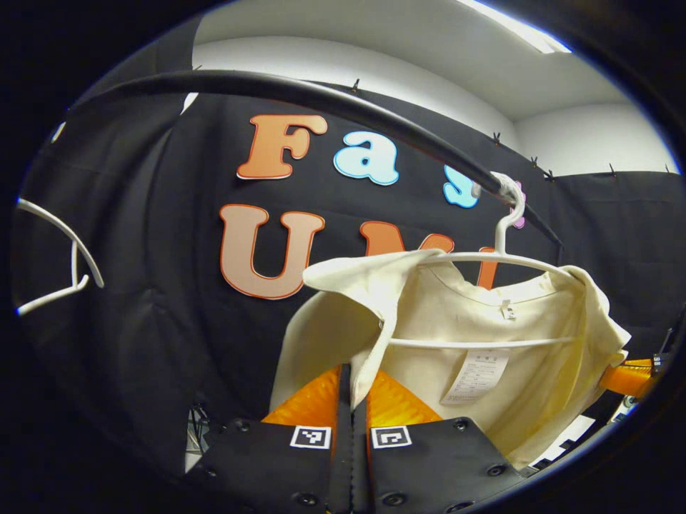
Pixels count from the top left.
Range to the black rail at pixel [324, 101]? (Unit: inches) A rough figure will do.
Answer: 4
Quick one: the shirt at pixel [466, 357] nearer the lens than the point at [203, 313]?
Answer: Yes.
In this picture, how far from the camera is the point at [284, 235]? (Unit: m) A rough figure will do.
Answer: 0.68
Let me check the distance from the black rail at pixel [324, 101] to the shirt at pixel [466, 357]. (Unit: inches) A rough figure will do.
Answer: 10
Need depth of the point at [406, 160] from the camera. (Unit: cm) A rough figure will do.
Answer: 78
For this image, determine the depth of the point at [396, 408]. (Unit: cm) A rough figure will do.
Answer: 8
